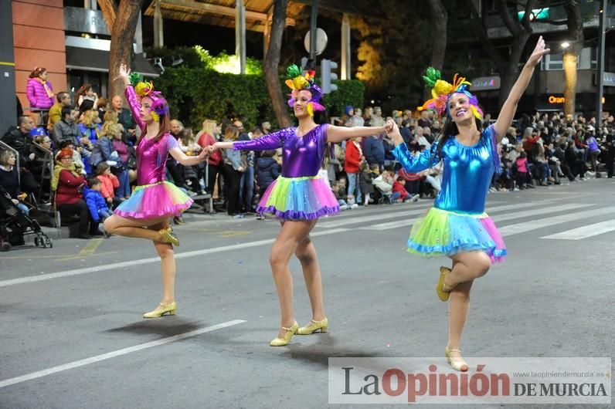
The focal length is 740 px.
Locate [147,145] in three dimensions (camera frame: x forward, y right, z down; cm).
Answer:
(743, -160, -59)

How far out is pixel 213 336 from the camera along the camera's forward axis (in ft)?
21.0

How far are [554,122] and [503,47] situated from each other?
23953 millimetres

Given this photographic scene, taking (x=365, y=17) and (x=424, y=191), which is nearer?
(x=424, y=191)

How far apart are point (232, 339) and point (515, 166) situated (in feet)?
63.6

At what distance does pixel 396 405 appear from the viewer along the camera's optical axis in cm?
469

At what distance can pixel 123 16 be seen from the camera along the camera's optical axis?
1719 centimetres

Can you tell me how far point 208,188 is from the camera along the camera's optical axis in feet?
56.8

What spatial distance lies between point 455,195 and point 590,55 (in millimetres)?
49073

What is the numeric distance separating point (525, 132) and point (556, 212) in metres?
10.2

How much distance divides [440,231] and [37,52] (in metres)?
19.0

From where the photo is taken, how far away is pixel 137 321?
700cm

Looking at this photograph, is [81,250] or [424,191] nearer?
[81,250]

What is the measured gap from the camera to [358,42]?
3919 centimetres

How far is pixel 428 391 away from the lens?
16.3 feet

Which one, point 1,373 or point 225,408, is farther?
point 1,373

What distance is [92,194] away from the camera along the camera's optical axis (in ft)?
43.9

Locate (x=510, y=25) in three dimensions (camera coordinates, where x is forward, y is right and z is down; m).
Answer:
(33.38, 9.15, -8.10)

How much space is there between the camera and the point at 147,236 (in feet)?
24.2

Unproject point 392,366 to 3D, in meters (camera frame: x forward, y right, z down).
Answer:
(5.43, 0.63, 1.19)

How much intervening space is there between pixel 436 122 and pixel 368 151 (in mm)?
4912

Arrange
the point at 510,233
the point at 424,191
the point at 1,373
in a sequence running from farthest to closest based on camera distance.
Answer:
1. the point at 424,191
2. the point at 510,233
3. the point at 1,373

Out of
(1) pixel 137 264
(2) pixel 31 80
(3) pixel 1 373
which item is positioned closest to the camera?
(3) pixel 1 373
